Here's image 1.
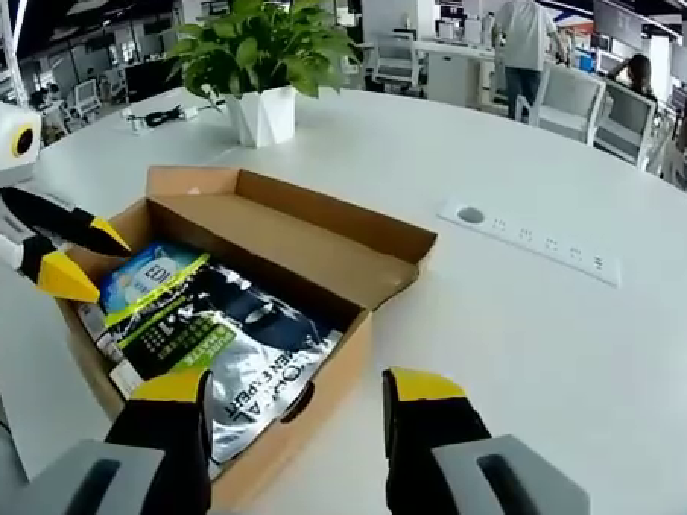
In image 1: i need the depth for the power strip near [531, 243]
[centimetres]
38.6
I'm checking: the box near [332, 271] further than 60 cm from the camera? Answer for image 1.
no
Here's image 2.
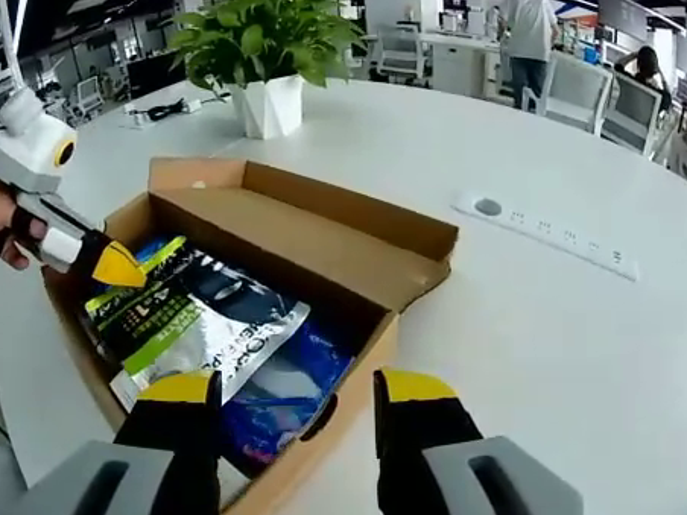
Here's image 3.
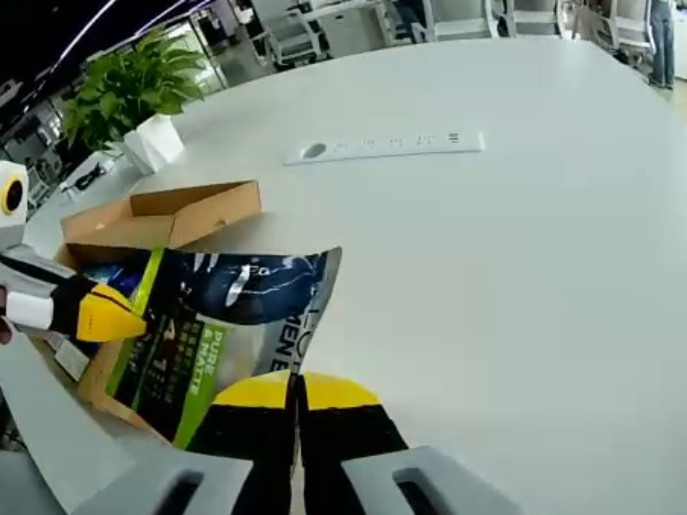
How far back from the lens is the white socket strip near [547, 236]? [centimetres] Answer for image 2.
36.2
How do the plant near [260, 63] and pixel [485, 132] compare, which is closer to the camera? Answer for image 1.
plant near [260, 63]
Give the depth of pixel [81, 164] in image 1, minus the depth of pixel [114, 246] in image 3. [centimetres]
38.4
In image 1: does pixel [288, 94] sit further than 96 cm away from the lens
no
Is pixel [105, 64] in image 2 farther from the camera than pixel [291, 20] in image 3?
yes
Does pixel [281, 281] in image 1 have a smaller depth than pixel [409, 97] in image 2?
yes
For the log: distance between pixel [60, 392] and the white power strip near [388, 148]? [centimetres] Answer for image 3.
57.8
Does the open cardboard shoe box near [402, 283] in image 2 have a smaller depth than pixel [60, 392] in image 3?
yes
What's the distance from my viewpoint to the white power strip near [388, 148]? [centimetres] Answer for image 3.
42.5
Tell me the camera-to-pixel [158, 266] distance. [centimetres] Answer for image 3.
19.5
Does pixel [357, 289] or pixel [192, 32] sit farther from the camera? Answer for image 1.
pixel [192, 32]
